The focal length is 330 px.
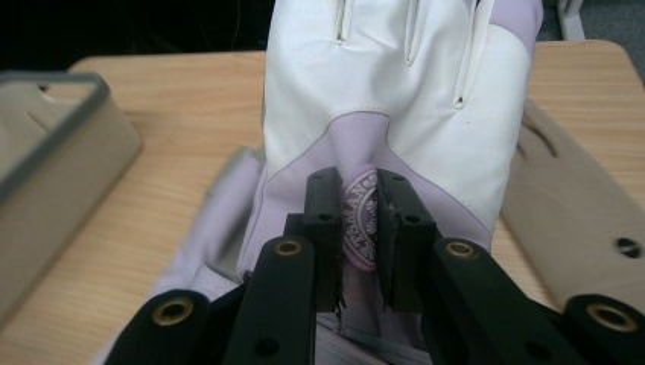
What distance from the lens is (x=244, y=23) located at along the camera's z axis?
1.426 m

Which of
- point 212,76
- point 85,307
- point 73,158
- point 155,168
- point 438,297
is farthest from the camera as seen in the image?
point 212,76

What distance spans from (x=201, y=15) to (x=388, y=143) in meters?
1.476

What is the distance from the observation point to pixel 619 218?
22.7cm

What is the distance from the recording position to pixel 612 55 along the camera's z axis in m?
0.350

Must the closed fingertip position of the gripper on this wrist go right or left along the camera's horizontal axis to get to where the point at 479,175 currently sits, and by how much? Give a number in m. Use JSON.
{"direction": "right", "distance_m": 0.047}

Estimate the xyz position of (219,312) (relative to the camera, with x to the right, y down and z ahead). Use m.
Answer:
(-0.019, 0.025, 0.062)

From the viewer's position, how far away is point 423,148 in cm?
11.6

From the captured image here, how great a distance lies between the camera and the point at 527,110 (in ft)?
0.956

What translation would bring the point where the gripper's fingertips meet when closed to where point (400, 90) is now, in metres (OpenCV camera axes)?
(0.019, -0.039, 0.004)

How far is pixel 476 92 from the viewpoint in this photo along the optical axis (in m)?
0.127

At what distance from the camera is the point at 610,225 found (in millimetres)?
225

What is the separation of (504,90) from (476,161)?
0.033 meters

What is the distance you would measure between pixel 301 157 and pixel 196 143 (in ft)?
1.013

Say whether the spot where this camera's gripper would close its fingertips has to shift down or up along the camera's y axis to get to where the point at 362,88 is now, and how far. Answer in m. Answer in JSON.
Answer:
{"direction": "up", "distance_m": 0.035}

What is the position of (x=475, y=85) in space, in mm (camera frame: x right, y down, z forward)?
(60, -37, 128)

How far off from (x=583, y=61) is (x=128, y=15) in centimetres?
140.1

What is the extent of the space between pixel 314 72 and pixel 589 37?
1.666 meters

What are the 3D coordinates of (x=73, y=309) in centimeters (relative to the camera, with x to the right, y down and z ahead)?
(-21.0, 10.8, 27.7)

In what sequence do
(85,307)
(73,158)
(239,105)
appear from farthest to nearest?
(239,105) → (73,158) → (85,307)

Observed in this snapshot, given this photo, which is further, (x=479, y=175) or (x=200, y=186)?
(x=200, y=186)

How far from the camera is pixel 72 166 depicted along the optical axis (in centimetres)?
31.3

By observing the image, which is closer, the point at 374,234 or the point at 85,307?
the point at 374,234

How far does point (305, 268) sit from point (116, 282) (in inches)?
11.53

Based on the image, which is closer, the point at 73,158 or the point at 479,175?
the point at 479,175

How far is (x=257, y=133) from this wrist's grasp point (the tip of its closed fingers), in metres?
0.283

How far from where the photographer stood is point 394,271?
3.03 inches
